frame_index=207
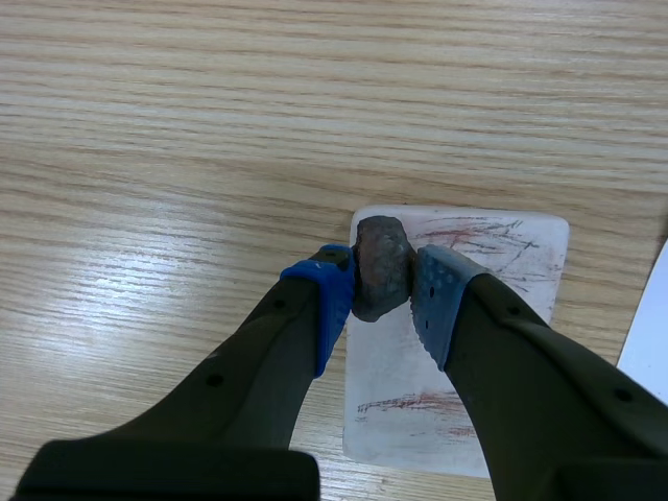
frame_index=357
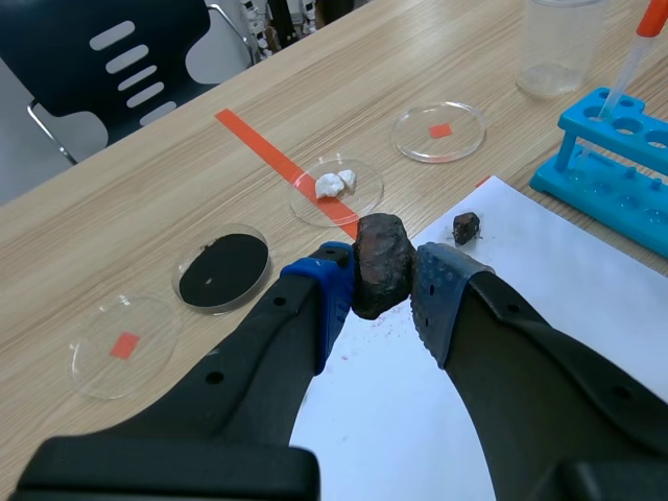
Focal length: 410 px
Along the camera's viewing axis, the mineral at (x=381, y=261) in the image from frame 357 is 5.3 inches out.
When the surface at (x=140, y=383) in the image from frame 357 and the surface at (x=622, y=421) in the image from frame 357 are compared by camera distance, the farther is the surface at (x=140, y=383) in the image from frame 357.
